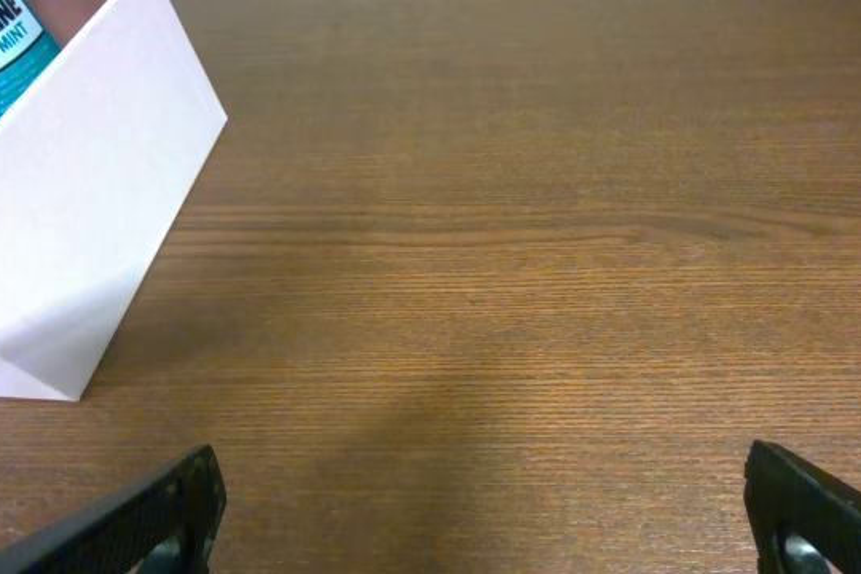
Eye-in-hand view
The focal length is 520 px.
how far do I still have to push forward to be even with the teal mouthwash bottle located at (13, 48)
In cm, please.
18.2 cm forward.
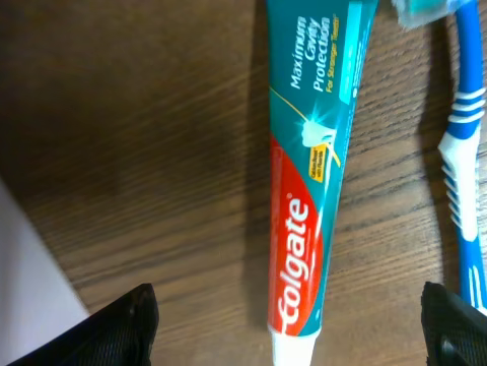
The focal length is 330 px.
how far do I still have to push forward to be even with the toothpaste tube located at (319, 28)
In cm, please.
3.6 cm forward.
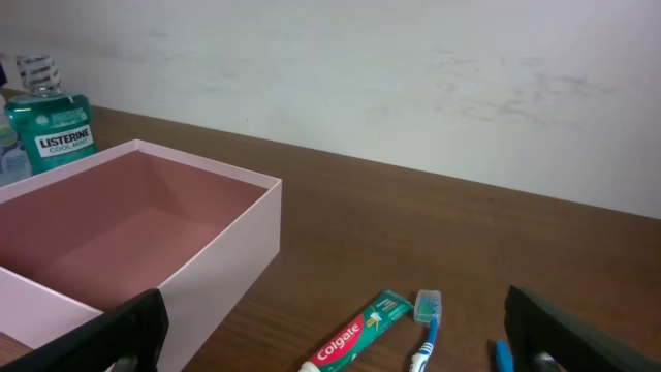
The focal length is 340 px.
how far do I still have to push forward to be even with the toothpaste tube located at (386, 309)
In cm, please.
15.8 cm forward.
